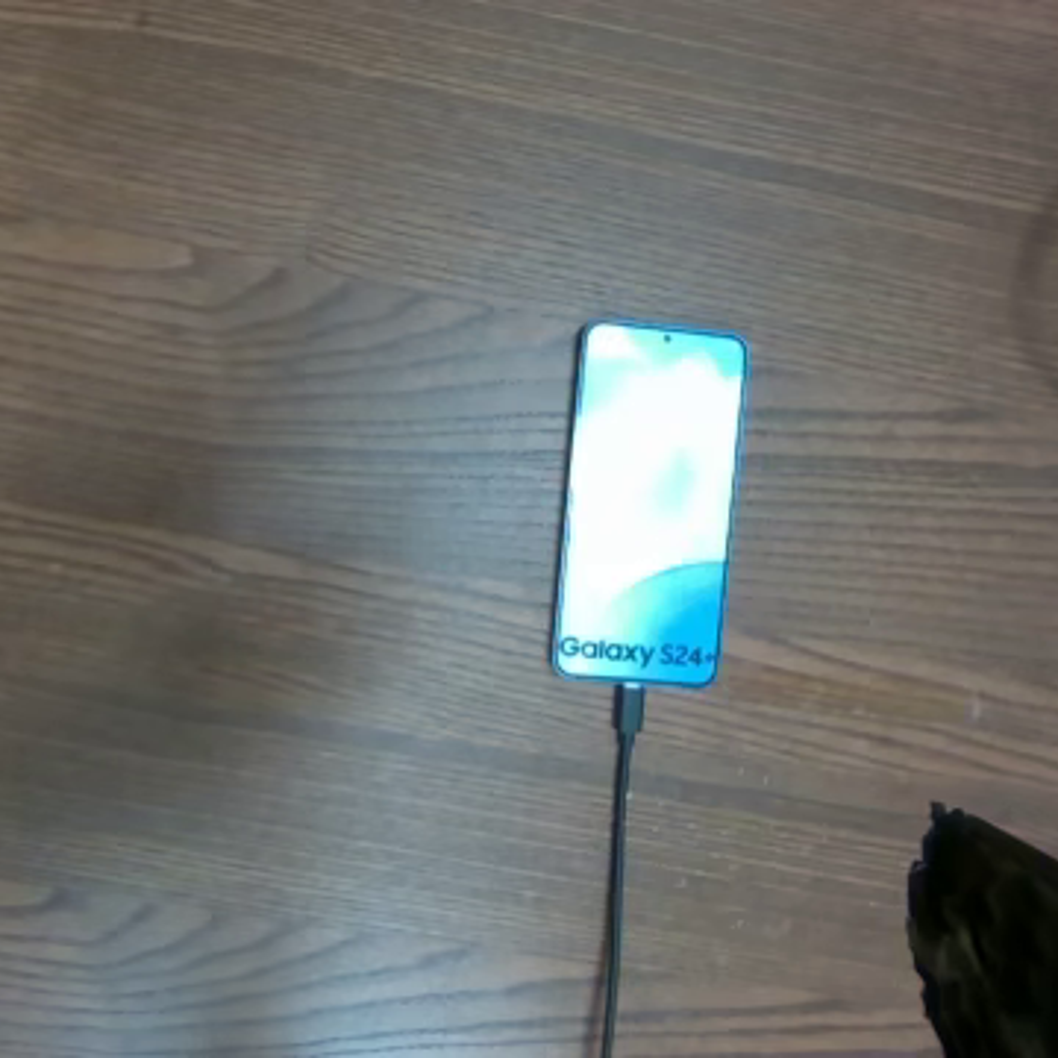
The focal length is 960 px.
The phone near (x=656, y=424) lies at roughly 42.1 centimetres from the camera.
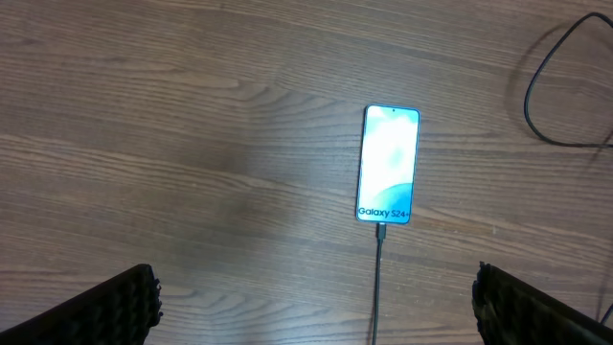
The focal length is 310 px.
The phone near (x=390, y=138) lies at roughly 42.1 centimetres from the camera.
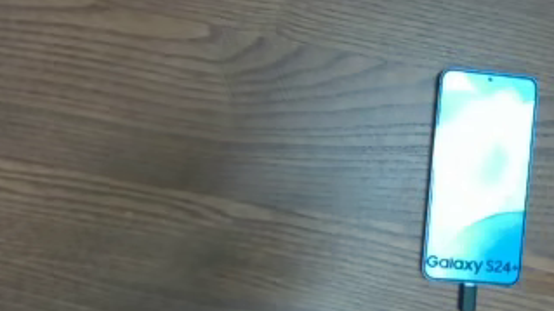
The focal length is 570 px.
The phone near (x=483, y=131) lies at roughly 42.1 centimetres from the camera.
